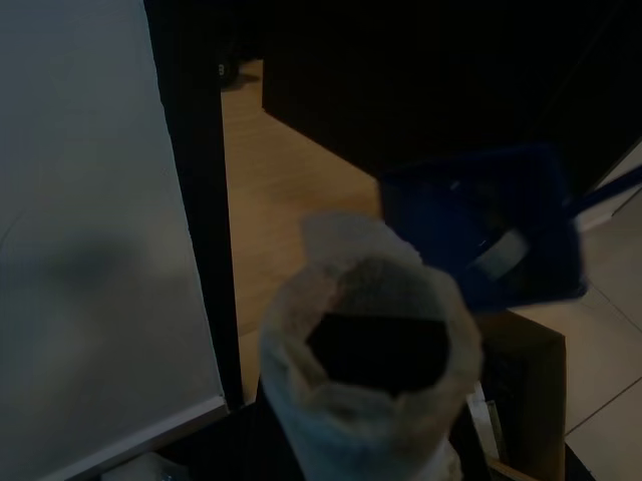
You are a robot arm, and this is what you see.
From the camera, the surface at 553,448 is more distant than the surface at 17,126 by 407 mm.
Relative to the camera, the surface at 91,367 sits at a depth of 408 mm.
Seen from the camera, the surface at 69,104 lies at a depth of 215 mm.
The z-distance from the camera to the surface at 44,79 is 201 mm.
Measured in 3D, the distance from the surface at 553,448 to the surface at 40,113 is 747 mm.
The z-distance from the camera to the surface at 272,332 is 92 mm.
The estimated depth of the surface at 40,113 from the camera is 211 mm.
